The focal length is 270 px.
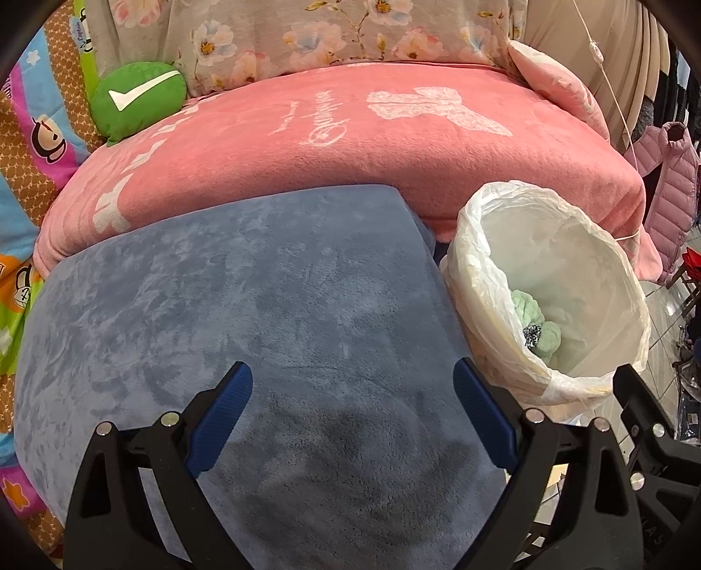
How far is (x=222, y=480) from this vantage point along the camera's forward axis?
13.5 cm

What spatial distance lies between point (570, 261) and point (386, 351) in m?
0.304

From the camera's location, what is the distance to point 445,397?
0.557 ft

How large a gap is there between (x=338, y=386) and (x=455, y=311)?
117 millimetres

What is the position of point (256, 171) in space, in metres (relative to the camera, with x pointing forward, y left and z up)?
(0.313, 0.123, 0.147)

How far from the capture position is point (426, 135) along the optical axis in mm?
307

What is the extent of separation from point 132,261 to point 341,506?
0.377 metres

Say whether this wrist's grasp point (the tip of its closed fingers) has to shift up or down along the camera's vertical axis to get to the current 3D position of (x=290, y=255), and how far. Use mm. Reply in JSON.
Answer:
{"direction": "up", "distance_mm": 63}

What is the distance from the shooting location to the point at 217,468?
0.459 feet

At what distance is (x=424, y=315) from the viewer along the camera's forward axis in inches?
8.35

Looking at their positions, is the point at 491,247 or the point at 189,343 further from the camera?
the point at 491,247

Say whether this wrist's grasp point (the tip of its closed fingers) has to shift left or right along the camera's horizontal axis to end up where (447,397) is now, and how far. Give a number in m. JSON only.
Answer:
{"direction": "right", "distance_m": 0.068}

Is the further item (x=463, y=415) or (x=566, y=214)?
(x=566, y=214)

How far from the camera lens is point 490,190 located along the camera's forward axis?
251mm

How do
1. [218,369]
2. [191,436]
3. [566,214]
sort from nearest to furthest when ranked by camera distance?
1. [191,436]
2. [218,369]
3. [566,214]

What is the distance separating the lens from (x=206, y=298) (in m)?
0.233

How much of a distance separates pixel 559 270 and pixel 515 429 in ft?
1.155

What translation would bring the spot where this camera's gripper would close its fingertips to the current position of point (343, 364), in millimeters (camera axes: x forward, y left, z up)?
(59, 5, -23)

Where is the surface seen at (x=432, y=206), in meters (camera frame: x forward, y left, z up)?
(0.403, -0.129, 0.125)

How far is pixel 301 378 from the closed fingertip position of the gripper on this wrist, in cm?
7.2

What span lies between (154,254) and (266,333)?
0.729ft

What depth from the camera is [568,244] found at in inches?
10.76

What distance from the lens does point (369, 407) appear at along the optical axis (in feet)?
0.554

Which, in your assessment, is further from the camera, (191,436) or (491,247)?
(491,247)

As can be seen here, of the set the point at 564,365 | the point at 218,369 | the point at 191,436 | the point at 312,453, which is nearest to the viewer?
the point at 191,436

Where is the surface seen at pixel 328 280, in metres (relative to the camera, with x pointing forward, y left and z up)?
(0.237, 0.019, 0.004)

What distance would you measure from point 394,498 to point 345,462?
41 mm
